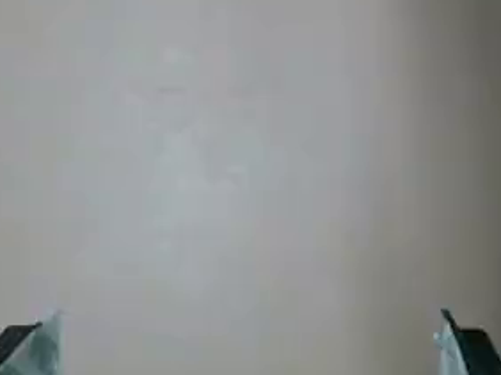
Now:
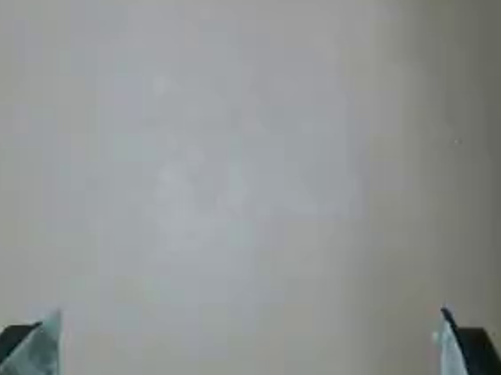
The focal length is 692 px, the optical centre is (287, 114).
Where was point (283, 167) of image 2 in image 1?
[286, 159]
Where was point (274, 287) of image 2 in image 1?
[274, 277]
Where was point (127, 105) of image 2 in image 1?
[133, 94]
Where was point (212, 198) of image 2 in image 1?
[215, 188]
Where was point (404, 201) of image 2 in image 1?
[403, 195]
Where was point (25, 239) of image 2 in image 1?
[28, 225]
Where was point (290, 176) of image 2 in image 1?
[292, 168]
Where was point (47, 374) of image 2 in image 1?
on the gripper
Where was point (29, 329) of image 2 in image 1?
on the gripper
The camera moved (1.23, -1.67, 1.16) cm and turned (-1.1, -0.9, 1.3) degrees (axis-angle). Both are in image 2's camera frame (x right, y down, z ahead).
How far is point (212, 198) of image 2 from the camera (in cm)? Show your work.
In image 1: (215, 188)
Lens distortion: small
With the camera's turn undone = (215, 188) rotated by (1.1, 0.9, -1.3) degrees = (228, 176)
Shift in y = 176 - 198 = -22 px
Pixels from centre = 176 - 114 = 62 px
Depth = (focal length * move down - pixels from centre * move ahead) / shift = (692 * (-1.67) - 62 * 1.16) / (-22) = (-1155.64 - 71.92) / (-22) = -1227.56 / (-22) = 55.8 cm
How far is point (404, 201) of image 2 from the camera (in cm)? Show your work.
In image 1: (403, 195)
Lens distortion: small
With the camera's turn undone = (403, 195) rotated by (1.1, 0.9, -1.3) degrees = (416, 179)
Shift in y = 179 - 201 = -22 px
Pixels from centre = 179 - 114 = 65 px
Depth = (focal length * move down - pixels from centre * move ahead) / shift = (692 * (-1.67) - 65 * 1.16) / (-22) = (-1155.64 - 75.4) / (-22) = -1231.04 / (-22) = 56.0 cm
